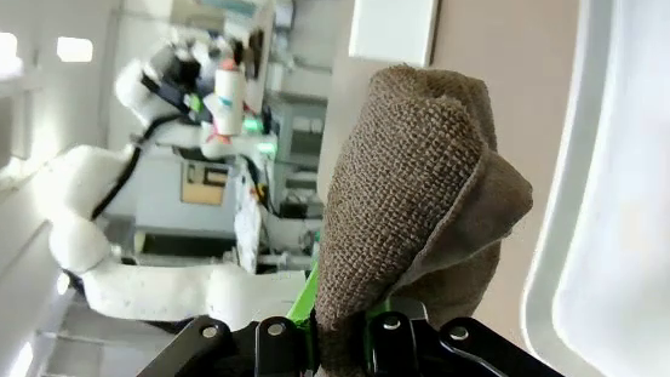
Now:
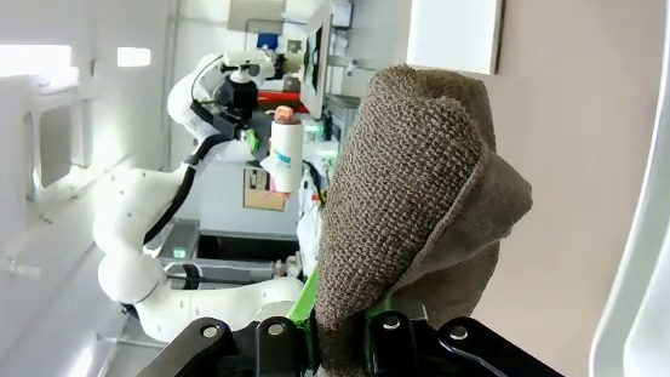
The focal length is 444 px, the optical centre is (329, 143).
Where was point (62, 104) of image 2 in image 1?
[4, 95]
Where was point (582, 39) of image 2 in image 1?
[507, 35]
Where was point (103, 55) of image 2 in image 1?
[45, 46]
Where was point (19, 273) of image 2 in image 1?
out of view
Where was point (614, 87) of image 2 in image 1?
[534, 76]
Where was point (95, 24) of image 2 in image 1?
[40, 15]
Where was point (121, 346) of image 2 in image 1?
[61, 341]
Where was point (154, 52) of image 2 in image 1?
[96, 45]
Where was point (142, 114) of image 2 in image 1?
[81, 108]
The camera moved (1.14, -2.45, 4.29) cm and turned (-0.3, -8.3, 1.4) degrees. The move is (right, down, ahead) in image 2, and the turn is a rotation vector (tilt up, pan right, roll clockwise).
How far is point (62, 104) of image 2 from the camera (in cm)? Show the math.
Same point in image 1: (4, 95)
Lens distortion: too large to triangulate
Depth by eye ≈ 269.0 cm
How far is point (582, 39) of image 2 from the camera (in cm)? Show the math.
Same point in image 1: (507, 35)
Lens distortion: too large to triangulate
Depth by eye ≈ 35.4 cm
